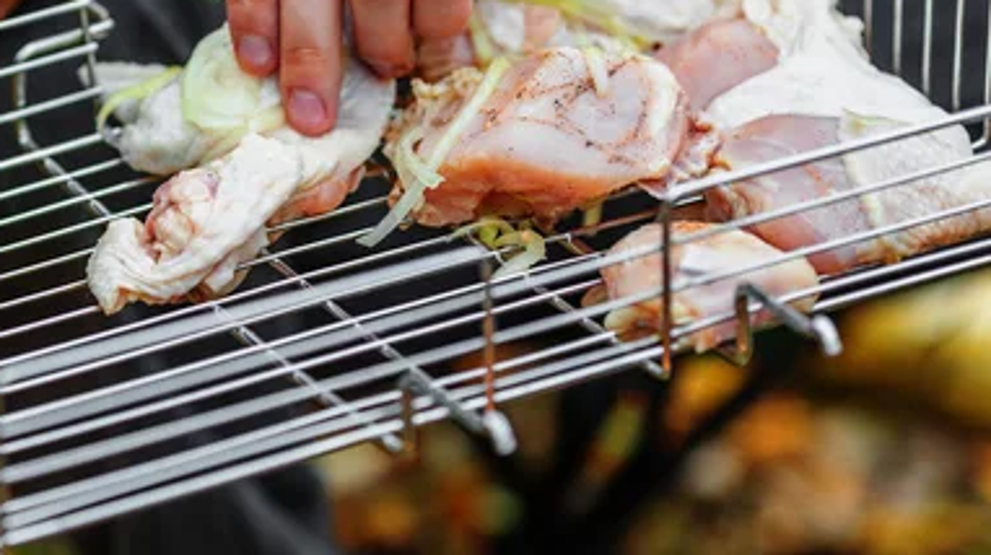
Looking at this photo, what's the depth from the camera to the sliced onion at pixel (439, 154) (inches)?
About 34.0 inches.

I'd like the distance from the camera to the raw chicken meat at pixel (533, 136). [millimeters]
About 853 millimeters.

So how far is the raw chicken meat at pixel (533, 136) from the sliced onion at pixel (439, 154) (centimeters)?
About 2.9 centimeters.

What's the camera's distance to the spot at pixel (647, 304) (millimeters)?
About 812 millimeters.

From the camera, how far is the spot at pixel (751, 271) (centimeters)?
About 80.3 centimeters.

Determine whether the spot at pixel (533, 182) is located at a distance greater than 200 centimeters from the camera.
No.

